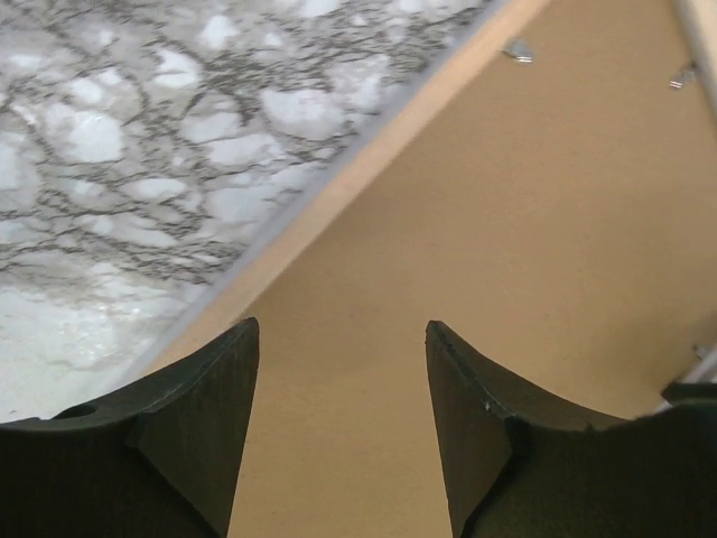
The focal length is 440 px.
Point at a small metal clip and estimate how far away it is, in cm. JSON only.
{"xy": [517, 49], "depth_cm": 22.8}
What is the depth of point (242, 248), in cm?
21.8
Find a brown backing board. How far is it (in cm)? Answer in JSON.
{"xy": [543, 221], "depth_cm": 26.2}
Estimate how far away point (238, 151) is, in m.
0.204
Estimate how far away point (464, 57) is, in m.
0.224
